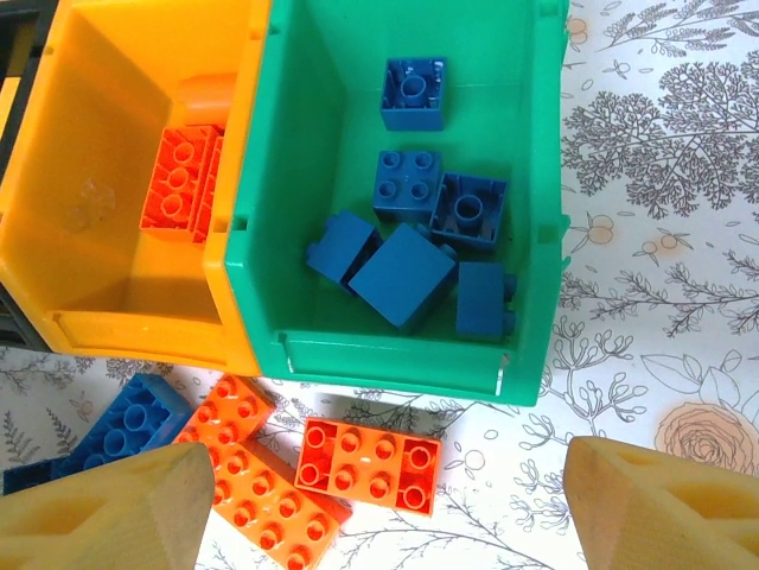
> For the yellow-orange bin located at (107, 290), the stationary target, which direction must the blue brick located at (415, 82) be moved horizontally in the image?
left
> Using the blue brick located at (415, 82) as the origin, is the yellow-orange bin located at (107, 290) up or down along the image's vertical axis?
down
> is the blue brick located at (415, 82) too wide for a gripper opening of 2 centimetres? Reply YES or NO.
YES
